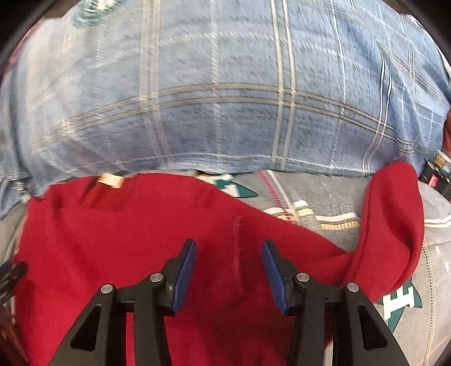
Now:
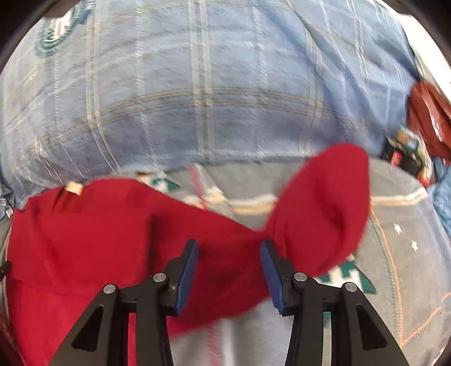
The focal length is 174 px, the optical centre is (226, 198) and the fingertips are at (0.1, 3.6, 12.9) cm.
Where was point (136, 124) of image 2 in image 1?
[205, 114]
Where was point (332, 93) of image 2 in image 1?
[395, 114]
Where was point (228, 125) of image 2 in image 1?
[306, 132]
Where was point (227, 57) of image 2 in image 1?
[311, 61]
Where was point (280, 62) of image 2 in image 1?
[358, 78]
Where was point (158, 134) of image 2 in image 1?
[231, 129]
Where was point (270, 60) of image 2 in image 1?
[349, 73]
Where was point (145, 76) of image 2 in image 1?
[220, 61]
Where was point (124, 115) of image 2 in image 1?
[190, 101]
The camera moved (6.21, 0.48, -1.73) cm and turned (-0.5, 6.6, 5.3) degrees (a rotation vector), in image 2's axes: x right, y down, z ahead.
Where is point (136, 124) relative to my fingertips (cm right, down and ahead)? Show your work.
In image 1: (205, 114)
Lens distortion: too large to triangulate
Depth: about 18.3 cm
Right of the camera: about -11.3 cm
Down from the camera: about -9.3 cm
Offset = (right, down, depth) - fingertips = (-11.3, -9.3, 18.3) - (0.1, 3.6, 12.9) = (-11.4, -12.9, 5.4) cm
Between the fingers? no
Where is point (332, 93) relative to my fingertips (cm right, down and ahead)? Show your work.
In image 1: (395, 114)
Lens distortion: too large to triangulate
Depth: about 17.0 cm
Right of the camera: about 14.3 cm
Down from the camera: about -14.2 cm
Offset = (right, down, depth) - fingertips = (14.3, -14.2, 17.0) - (0.1, 3.6, 12.9) = (14.2, -17.8, 4.1) cm
Between the fingers? no
